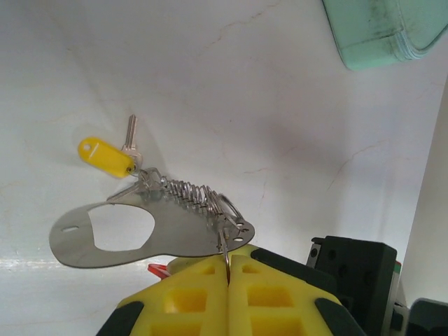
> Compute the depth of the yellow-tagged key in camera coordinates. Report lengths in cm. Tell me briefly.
23.2 centimetres, roughly.
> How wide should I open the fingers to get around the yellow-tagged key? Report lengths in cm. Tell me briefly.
Somewhere near 2.2 centimetres.
